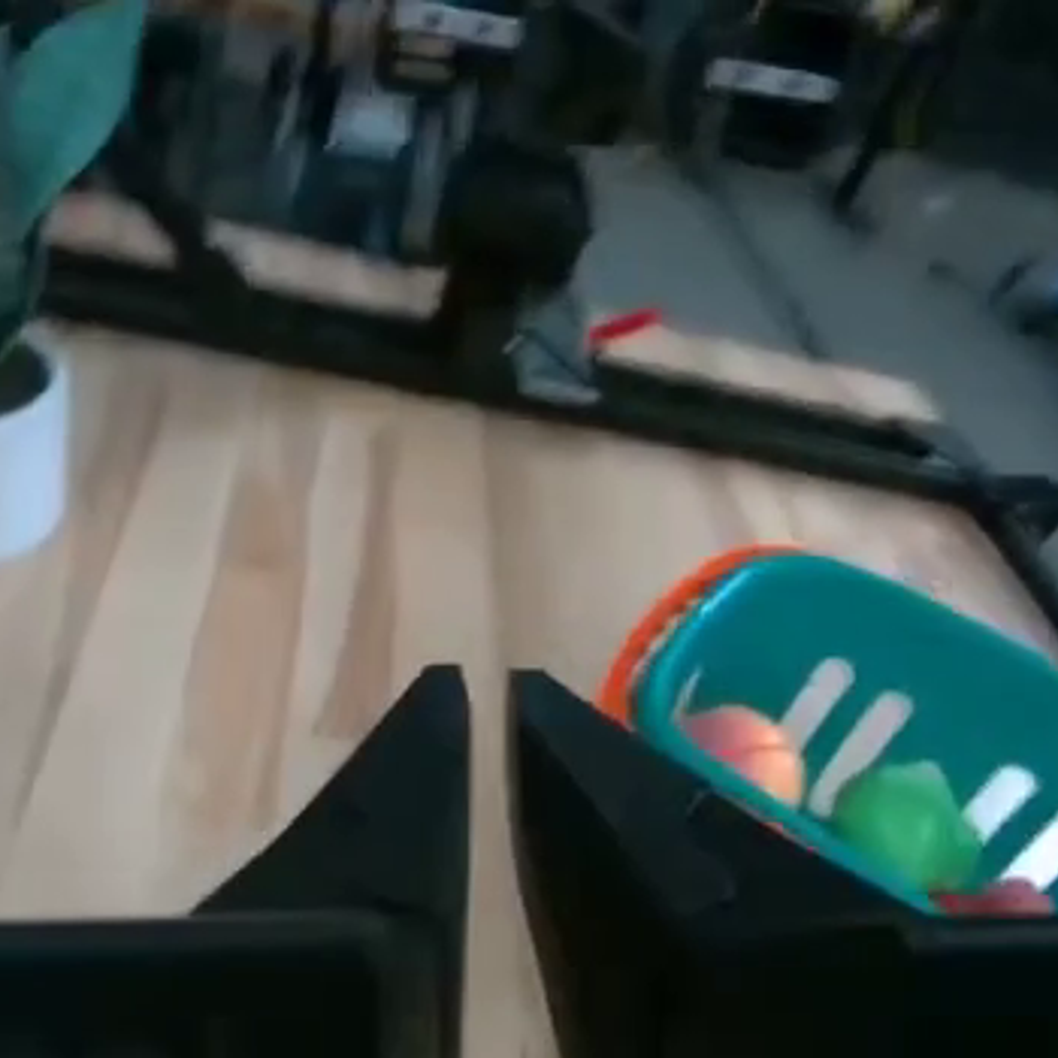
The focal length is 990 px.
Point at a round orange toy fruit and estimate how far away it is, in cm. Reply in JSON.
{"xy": [733, 730], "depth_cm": 38.6}
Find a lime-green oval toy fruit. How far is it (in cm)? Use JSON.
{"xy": [899, 820], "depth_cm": 39.6}
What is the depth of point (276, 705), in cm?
40.2
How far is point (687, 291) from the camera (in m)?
2.896
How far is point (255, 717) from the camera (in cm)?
39.5
